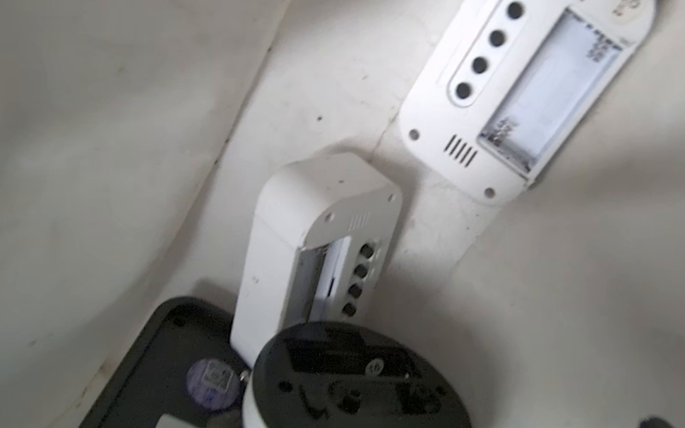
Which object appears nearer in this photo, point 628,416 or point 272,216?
point 628,416

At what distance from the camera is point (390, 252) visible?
219mm

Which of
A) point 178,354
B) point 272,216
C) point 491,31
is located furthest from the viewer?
point 178,354

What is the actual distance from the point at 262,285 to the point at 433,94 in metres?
0.10

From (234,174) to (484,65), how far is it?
0.12m

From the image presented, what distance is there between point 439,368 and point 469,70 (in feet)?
0.38

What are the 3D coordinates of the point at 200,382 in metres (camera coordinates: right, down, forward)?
(-0.057, 0.066, 0.226)

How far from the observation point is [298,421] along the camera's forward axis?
0.16 m

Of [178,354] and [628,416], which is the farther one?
[178,354]

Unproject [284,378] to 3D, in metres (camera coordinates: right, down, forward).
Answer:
(-0.018, 0.051, 0.174)

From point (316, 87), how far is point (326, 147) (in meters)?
0.02

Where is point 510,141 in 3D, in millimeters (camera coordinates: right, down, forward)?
(65, -26, 172)

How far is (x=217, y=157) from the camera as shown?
0.21 metres

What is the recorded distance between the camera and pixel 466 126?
0.17 metres

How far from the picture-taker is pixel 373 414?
0.17 meters

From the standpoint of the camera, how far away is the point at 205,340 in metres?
0.24

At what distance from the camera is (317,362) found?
7.23 inches

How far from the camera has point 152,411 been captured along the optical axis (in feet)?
0.70

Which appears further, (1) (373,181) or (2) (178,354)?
(2) (178,354)

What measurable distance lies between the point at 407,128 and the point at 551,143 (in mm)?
56

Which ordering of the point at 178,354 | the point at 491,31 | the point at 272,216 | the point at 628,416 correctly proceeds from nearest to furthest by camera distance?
1. the point at 628,416
2. the point at 491,31
3. the point at 272,216
4. the point at 178,354

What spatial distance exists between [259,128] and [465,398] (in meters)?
0.13

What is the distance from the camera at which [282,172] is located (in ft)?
0.62
